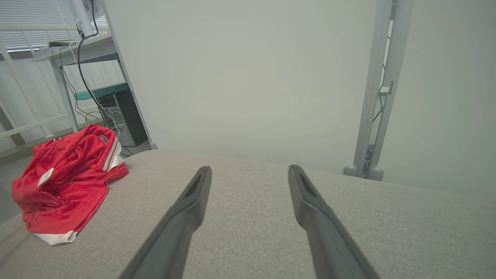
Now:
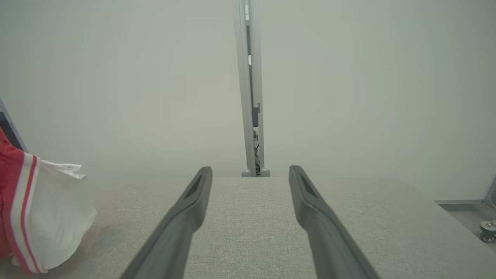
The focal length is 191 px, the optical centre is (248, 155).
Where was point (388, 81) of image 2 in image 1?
out of view
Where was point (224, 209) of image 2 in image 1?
[360, 228]
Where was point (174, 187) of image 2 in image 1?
[282, 179]
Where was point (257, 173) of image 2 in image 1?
[364, 172]
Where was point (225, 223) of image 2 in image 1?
[369, 251]
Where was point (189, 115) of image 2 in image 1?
[294, 95]
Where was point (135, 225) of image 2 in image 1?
[246, 220]
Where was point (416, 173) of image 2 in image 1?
out of view
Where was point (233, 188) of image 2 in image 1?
[362, 197]
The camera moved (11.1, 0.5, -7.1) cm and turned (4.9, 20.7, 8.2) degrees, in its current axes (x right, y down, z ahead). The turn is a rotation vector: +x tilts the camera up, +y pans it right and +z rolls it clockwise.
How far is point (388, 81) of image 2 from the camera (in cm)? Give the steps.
Match in image 1: out of view, so can't triangulate
Depth ~ 59.9 cm
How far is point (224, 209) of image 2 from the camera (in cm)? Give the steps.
Match in image 1: (360, 228)
Lens distortion: small
Corrected for the turn = (360, 228) rotated by (-4.9, -20.7, -8.2) degrees = (292, 225)
Disparity in x = 292 - 224 = 68 px
Pixels from centre = 292 - 248 = 44 px
Depth = (focal length * move right - pixels from centre * move ahead) / disparity = (191 * 11.1 - 44 * (-7.1)) / 68 = (2120.1 - (-312.4)) / 68 = 2432.5 / 68 = 35.8 cm
